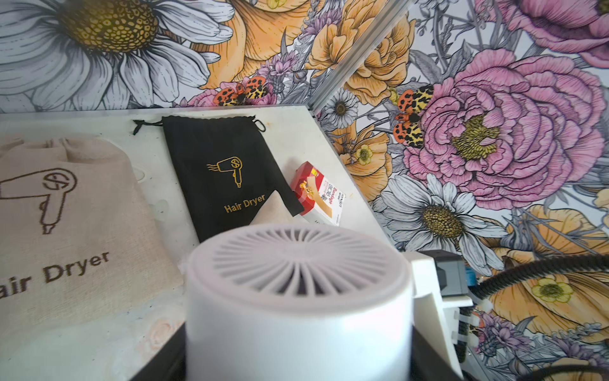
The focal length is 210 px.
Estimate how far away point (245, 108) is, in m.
0.57
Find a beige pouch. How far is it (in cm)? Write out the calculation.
Pixel: (85, 262)
Edge pixels: (88, 138), (91, 319)
Span in pixels = sqrt((91 - 88)^2 + (319 - 138)^2) = 181 px
Real span ≈ 19.7 cm
Depth = focal length * real span / span in pixels = 210 * 19.7 / 181 = 22.9 cm
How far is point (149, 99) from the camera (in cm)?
40.6
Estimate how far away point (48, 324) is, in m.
0.18
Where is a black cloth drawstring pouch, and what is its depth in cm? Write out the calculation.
Pixel: (227, 168)
Edge pixels: (180, 186), (264, 141)
Span in pixels = sqrt((264 - 180)^2 + (186 - 141)^2) = 95 px
Real span ≈ 20.1 cm
Depth = focal length * real span / span in pixels = 210 * 20.1 / 95 = 44.4 cm
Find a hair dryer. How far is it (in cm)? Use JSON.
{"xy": [49, 184], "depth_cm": 21.1}
